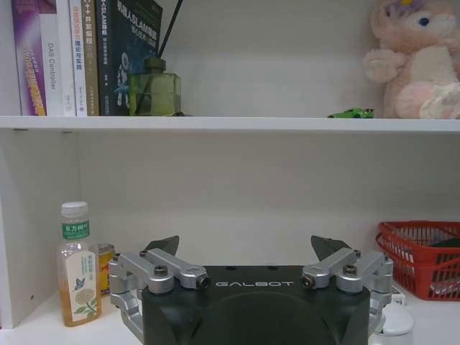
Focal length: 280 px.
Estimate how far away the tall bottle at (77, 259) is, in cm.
47.7
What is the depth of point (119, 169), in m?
0.674
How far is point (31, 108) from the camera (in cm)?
48.2
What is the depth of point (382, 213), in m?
0.702
